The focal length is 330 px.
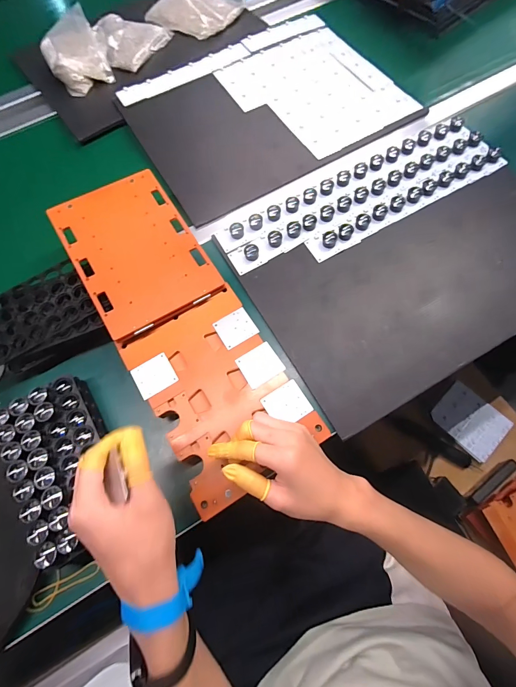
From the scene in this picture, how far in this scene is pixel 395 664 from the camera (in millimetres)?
402

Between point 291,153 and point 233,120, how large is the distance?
0.453 ft

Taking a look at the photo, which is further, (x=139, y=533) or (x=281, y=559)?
(x=281, y=559)

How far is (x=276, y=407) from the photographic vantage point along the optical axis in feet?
1.28

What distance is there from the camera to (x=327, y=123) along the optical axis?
1.956 ft

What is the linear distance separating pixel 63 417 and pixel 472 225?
2.052ft

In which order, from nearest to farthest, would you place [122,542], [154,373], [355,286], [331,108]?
[122,542], [154,373], [355,286], [331,108]

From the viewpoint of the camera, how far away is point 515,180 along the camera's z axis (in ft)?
1.70

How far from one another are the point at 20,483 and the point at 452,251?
2.072 feet

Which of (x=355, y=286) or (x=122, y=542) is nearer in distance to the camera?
(x=122, y=542)

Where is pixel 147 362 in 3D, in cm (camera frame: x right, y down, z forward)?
(-14.1, 2.4, 41.7)

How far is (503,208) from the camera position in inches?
19.40

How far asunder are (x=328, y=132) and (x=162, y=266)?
1.319 ft

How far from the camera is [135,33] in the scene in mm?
686

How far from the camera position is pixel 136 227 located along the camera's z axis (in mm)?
464

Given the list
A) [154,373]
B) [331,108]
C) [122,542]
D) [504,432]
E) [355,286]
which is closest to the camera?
[122,542]

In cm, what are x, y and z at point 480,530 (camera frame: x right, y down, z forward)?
(53.2, 44.9, 78.3)

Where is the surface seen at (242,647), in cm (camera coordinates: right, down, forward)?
(-2.3, 45.6, 48.9)

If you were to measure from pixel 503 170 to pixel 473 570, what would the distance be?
580 mm

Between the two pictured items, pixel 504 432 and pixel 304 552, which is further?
pixel 504 432

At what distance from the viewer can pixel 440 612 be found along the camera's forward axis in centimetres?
46.5

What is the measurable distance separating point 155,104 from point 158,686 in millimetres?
827

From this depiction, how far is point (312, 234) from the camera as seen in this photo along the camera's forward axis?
1.671 ft
